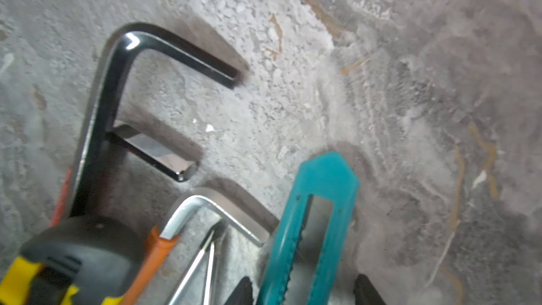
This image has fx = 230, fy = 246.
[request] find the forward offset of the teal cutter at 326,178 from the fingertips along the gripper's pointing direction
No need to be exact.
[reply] Approximately 1 cm.
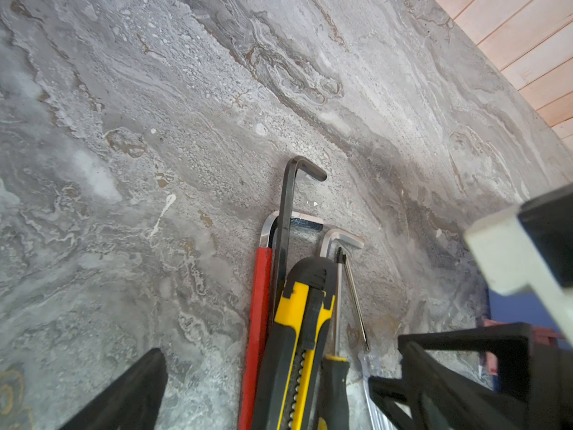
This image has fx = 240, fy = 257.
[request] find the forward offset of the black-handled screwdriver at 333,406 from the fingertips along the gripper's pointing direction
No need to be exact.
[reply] Approximately 3 cm.
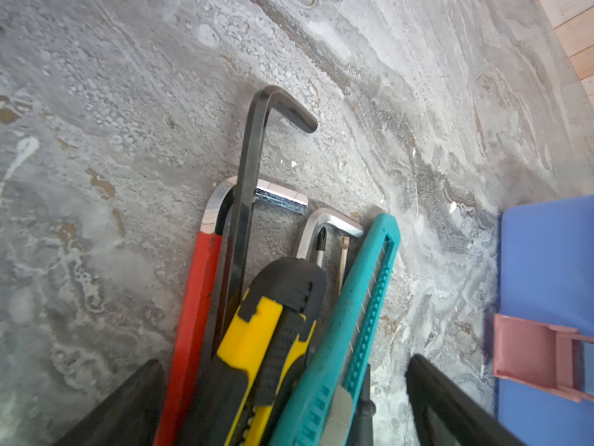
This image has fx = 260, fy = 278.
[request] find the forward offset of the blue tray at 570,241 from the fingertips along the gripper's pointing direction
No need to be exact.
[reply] Approximately 11 cm.
